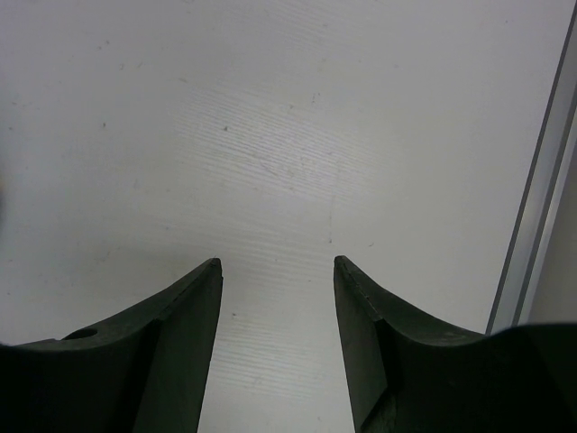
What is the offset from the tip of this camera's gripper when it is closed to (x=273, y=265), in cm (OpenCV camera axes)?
(-0.8, 1.9, 14.2)

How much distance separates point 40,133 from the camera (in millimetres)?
248

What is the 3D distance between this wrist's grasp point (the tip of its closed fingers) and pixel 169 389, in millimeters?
73

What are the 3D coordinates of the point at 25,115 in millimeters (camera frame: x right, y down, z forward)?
(-184, -72, 245)

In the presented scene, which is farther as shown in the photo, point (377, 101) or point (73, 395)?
point (377, 101)

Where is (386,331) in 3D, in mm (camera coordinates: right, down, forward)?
(20, 23, 73)

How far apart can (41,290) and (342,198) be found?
0.781 feet

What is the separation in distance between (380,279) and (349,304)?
217 mm

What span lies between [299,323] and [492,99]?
266 mm

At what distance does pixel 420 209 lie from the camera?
315mm

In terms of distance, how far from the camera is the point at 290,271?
0.294m

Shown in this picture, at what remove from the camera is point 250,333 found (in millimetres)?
291

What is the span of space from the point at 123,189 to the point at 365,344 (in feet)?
0.765

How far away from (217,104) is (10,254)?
18.4 cm

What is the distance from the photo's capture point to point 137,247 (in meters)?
0.268

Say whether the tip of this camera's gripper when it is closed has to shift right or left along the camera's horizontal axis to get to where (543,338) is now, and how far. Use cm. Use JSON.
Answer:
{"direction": "right", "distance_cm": 2.9}

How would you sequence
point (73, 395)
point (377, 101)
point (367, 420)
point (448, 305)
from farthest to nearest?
point (448, 305)
point (377, 101)
point (367, 420)
point (73, 395)

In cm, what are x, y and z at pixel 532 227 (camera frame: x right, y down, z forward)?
(24.2, 0.9, 35.2)

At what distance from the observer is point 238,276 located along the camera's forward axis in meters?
0.285

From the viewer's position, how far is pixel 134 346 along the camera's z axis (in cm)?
6.6

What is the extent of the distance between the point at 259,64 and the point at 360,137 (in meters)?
0.100

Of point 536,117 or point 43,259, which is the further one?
point 536,117

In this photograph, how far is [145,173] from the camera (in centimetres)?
26.5

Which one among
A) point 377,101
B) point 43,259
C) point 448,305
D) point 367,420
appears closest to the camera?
point 367,420

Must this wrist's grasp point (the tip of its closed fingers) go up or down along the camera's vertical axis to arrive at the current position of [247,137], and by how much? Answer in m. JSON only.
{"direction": "up", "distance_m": 0.083}

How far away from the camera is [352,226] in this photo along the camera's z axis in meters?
0.303

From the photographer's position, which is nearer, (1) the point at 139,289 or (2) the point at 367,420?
(2) the point at 367,420
